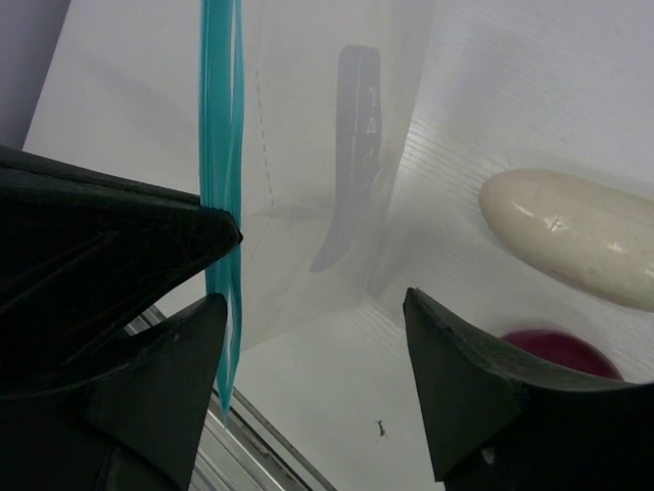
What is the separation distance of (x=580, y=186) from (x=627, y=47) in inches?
3.84

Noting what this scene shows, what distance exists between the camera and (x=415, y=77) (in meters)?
0.296

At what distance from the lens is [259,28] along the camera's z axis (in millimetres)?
358

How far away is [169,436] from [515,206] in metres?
0.205

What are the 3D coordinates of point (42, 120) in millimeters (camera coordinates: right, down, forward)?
(-366, -164, 509)

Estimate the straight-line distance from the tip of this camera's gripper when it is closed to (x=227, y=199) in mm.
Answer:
48

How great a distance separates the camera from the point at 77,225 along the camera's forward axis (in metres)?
0.106

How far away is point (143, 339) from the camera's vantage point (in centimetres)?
9.9

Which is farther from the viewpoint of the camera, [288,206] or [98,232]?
[288,206]

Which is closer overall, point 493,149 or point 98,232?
point 98,232

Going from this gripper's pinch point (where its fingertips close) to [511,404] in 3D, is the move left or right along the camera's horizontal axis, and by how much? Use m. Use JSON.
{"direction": "right", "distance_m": 0.036}

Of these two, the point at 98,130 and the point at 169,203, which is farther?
the point at 98,130

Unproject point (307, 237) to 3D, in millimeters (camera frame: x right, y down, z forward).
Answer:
(-18, -9, 339)

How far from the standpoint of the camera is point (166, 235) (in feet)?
0.395

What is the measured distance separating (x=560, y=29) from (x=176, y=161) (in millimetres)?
341

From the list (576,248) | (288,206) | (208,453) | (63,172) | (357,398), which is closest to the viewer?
(63,172)

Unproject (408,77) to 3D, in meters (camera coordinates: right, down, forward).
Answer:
(0.059, -0.127, 0.299)

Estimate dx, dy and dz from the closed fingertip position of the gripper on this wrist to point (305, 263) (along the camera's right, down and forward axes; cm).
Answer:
(-1.5, -0.7, 19.1)

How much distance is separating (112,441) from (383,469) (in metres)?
0.285

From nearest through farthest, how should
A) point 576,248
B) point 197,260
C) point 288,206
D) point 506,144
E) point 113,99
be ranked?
point 197,260
point 576,248
point 506,144
point 288,206
point 113,99

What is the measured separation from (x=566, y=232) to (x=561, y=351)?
66 millimetres

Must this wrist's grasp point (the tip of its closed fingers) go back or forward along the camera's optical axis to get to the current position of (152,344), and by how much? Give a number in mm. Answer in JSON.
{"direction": "back", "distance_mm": 54}

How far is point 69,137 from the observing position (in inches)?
19.03

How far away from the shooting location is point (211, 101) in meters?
0.116

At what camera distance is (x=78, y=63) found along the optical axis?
474 mm

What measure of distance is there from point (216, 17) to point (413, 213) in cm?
21.3

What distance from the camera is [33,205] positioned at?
0.325 feet
